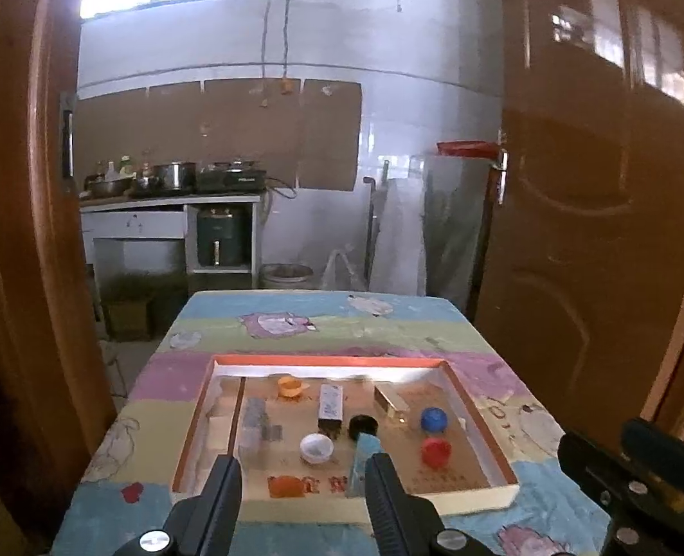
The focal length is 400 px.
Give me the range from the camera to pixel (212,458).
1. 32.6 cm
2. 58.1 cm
1
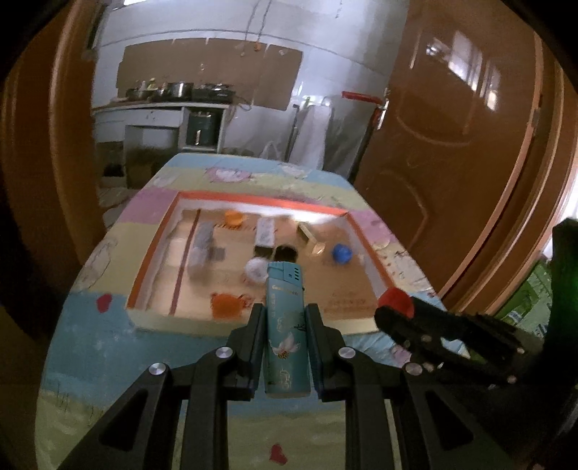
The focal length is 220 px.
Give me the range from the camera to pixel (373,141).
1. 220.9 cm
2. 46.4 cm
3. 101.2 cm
3
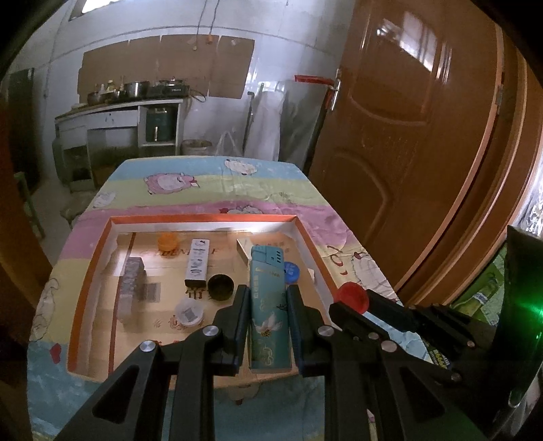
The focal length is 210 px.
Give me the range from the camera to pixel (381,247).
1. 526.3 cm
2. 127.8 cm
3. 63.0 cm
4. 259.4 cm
3
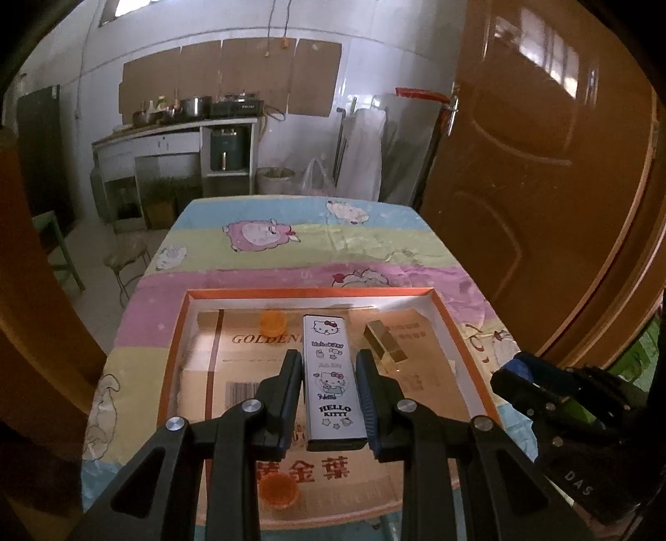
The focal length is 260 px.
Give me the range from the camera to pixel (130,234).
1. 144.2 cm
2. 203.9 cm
1
